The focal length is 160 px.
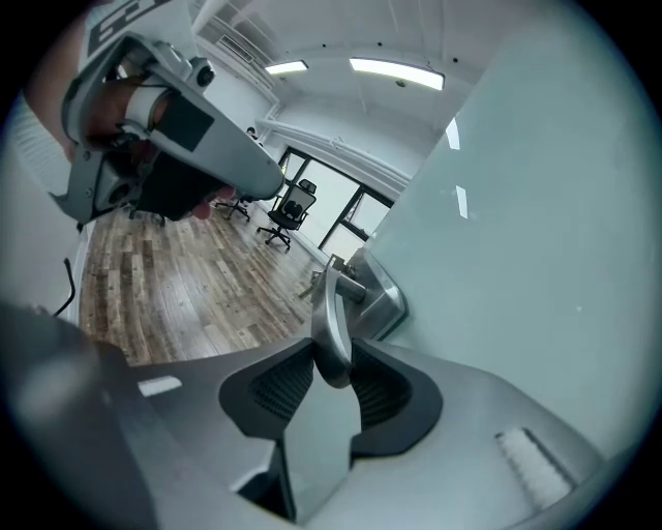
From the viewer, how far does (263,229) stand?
2459 mm

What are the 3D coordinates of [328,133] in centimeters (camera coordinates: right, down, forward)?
(-9.0, -269.6, 272.1)

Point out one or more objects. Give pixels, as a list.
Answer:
- plate (378, 294)
- handle (329, 321)

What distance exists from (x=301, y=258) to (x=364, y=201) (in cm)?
161.9

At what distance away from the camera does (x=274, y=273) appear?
1862mm

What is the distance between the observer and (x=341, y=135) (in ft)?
8.576

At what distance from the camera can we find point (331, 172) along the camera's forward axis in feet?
10.156

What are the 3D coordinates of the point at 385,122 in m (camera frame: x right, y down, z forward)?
(0.971, -2.568, 2.230)

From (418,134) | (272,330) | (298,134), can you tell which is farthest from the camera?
(298,134)

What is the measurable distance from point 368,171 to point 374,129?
0.866 metres

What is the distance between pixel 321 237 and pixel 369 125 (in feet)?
8.077

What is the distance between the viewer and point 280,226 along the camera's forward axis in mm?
2357

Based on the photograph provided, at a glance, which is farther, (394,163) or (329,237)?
(329,237)

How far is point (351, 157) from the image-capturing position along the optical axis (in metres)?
2.489

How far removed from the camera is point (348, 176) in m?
2.934

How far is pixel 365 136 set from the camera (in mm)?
2430

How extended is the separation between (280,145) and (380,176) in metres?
2.844

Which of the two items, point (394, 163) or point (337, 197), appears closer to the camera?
point (394, 163)
